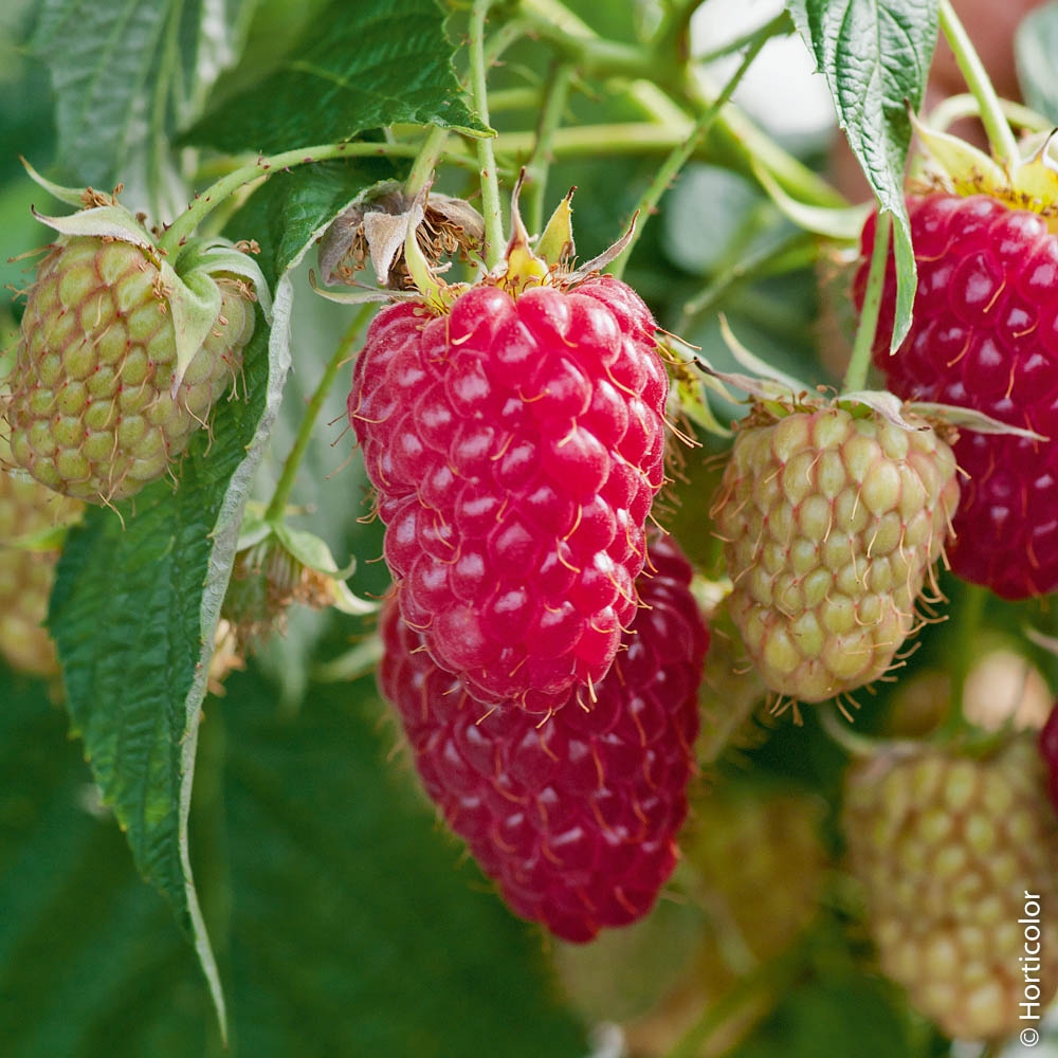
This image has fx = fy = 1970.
Could a parallel gripper set to 0.035 meters close around the ripe red raspberry at (516, 476)?
Yes.

Before I pick it up, is the unripe green raspberry at (832, 542) wider than 0.03 meters?
No.

From end to end, how long is the dried brown sepal at (388, 237), in meters?
Roughly 0.012 meters.

